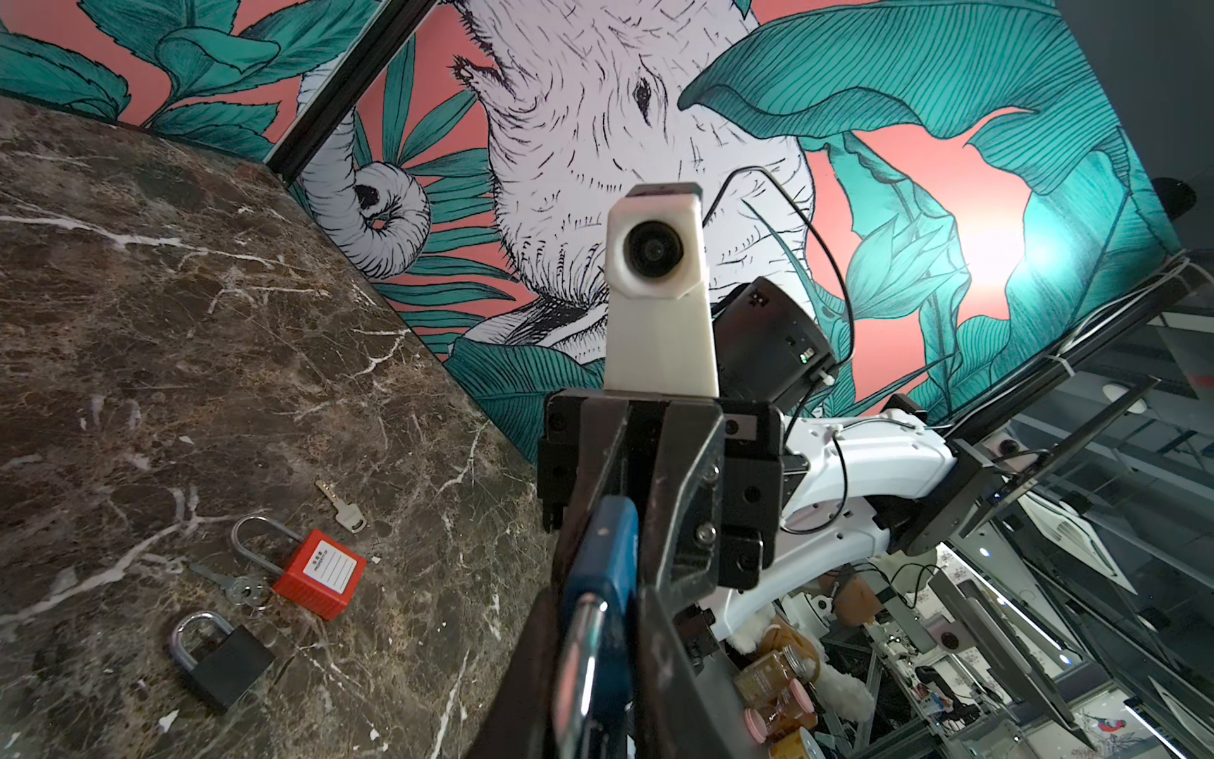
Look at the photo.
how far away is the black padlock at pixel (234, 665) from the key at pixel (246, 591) about 4.6 cm
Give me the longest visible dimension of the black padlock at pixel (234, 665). about 5.2 cm
